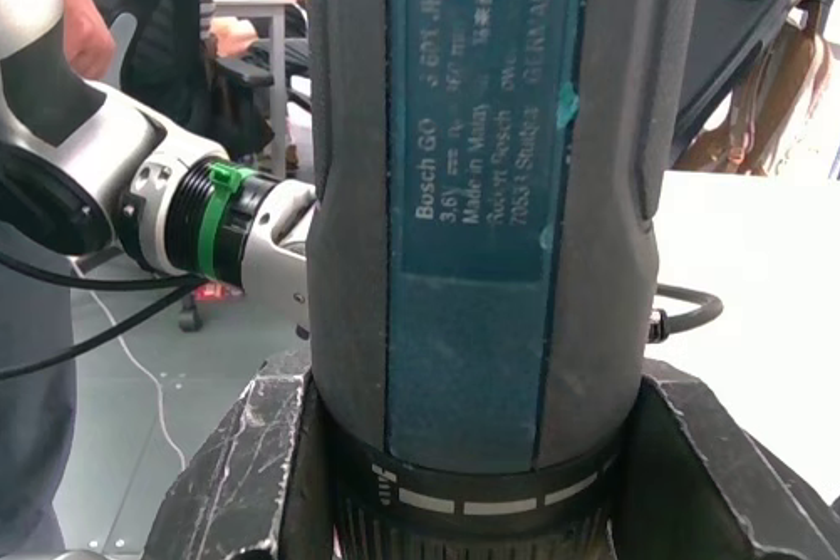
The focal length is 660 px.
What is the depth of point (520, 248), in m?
0.060
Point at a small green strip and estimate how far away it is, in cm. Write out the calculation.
Position in the image: (227, 176)
Edge pixels: (197, 261), (233, 167)
Size in the image = √((233 − 197)² + (261 − 167)²) = 101 px
Physical size ≈ 4.3 cm
Distance = focal length × physical size / size in the image = 660 × 4.3 / 101 = 28.1 cm
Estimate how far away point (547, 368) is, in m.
0.064
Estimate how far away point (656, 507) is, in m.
0.071
